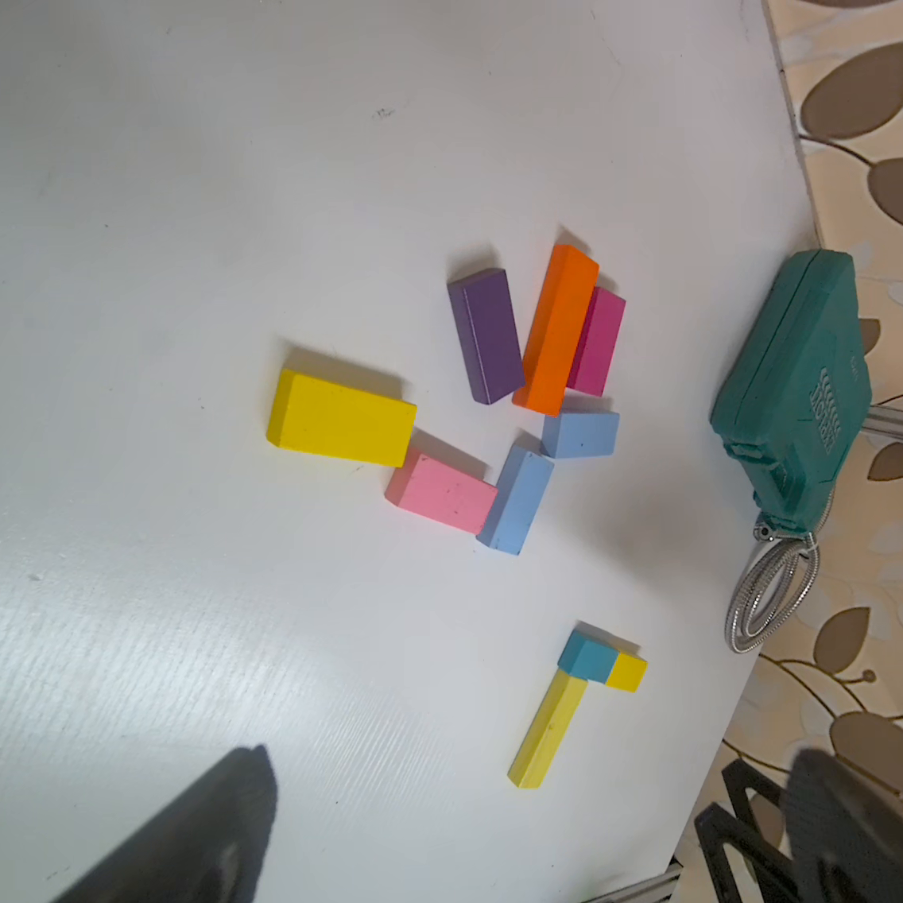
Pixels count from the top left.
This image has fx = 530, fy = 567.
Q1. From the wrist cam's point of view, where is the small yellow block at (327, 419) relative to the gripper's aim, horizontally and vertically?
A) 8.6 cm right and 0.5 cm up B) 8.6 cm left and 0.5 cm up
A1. B)

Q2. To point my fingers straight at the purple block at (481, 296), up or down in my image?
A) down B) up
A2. B)

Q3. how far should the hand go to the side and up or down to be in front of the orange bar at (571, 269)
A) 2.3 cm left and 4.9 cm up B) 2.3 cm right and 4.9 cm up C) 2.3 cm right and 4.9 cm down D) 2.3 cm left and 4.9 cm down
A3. B)

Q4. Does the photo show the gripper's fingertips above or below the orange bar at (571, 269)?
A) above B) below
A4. B)

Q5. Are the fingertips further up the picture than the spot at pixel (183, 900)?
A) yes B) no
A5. A)

